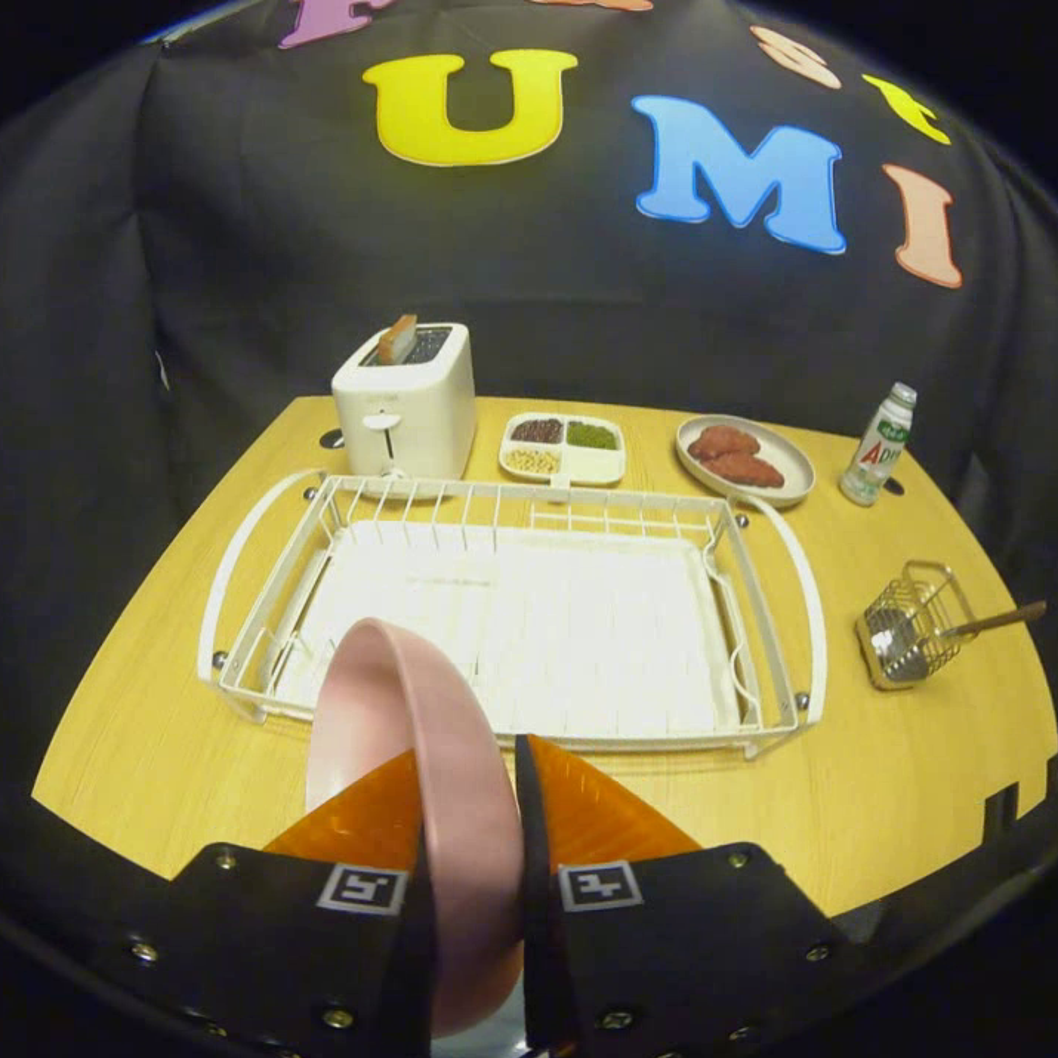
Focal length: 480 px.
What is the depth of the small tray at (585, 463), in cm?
62.1
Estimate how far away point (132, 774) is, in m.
0.271
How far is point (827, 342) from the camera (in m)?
0.614
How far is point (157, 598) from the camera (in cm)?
43.4
